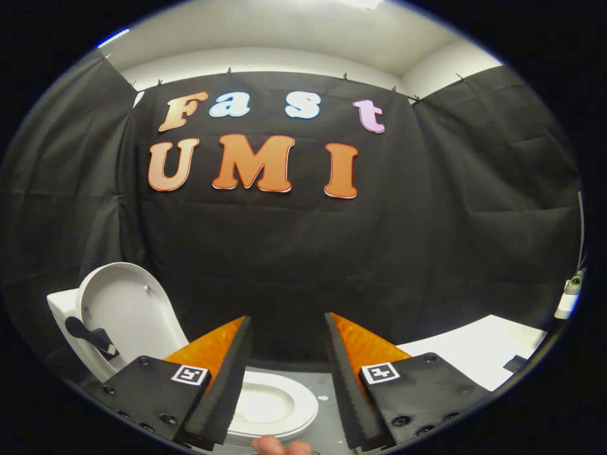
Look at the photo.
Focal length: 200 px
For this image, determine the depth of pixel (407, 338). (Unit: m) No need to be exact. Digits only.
1.15
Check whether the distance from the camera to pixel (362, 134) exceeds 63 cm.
Yes.
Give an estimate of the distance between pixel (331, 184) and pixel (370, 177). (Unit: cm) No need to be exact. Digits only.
25
